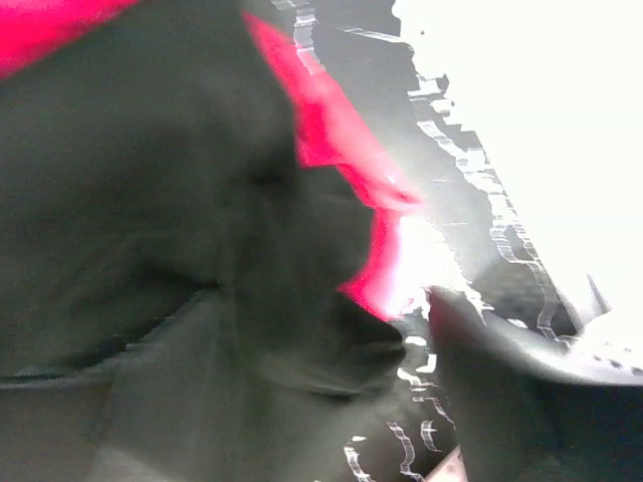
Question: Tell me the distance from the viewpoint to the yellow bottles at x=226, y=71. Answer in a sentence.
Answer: The camera can't see the yellow bottles from here.

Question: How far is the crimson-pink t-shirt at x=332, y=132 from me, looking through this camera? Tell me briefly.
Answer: 20 cm, roughly.

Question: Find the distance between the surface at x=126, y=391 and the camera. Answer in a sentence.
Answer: The depth is 7 cm.

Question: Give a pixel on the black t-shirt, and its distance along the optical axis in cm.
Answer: x=152, y=181, 17 cm

